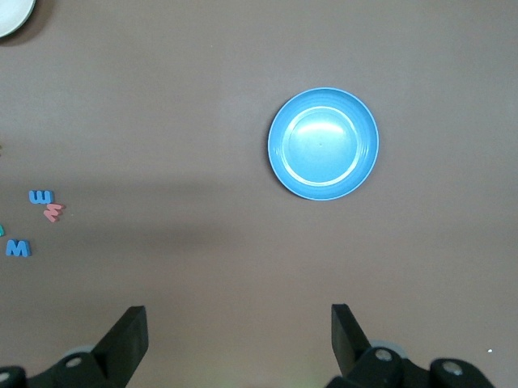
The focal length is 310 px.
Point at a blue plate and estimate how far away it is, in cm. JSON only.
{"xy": [322, 139], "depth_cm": 56.4}
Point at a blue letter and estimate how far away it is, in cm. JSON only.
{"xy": [17, 248], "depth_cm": 57.8}
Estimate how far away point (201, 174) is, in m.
0.570
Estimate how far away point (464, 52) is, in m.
0.549
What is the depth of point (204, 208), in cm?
58.2
